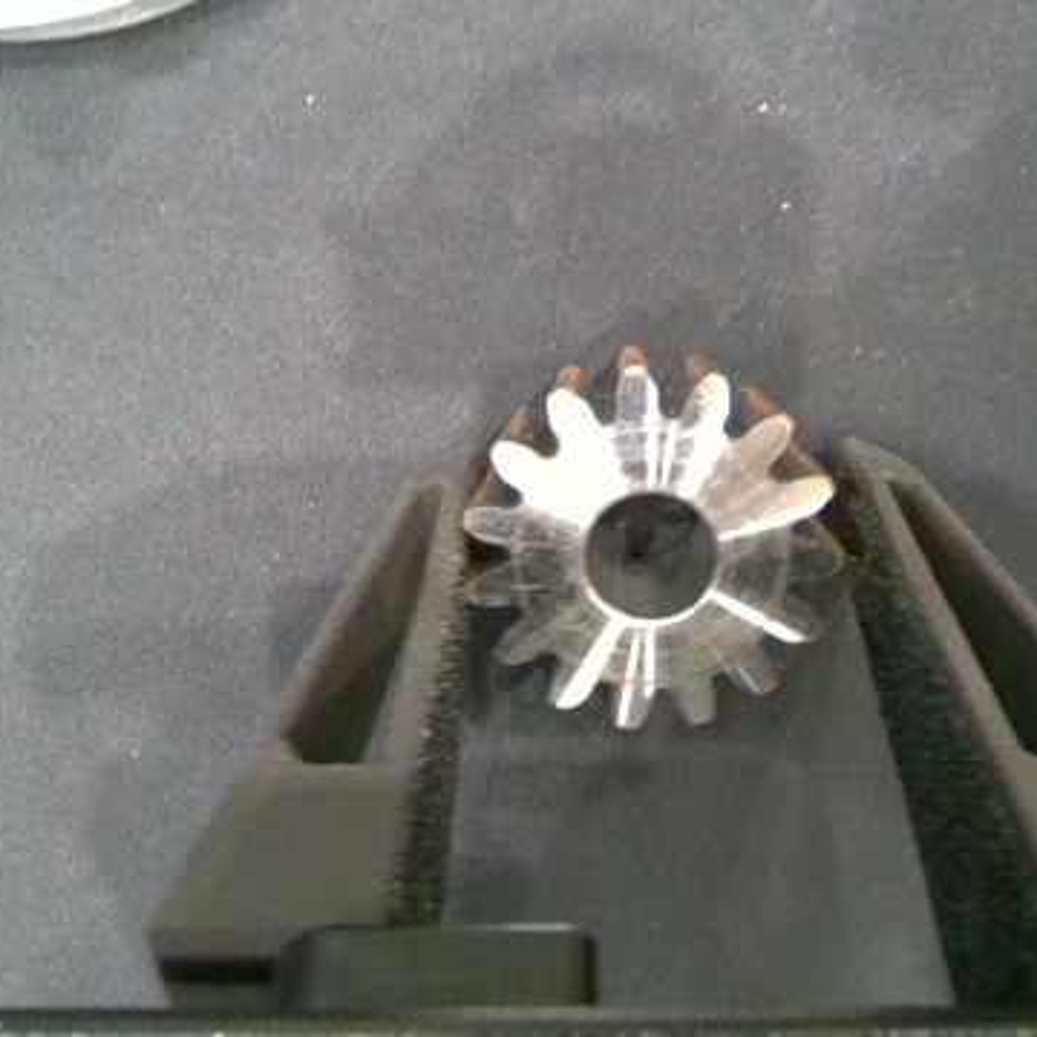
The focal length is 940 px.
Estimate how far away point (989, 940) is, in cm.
7.5
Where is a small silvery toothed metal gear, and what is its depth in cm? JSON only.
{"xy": [655, 531], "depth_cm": 11.1}
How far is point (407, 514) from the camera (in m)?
0.105
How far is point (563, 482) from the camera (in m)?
0.106
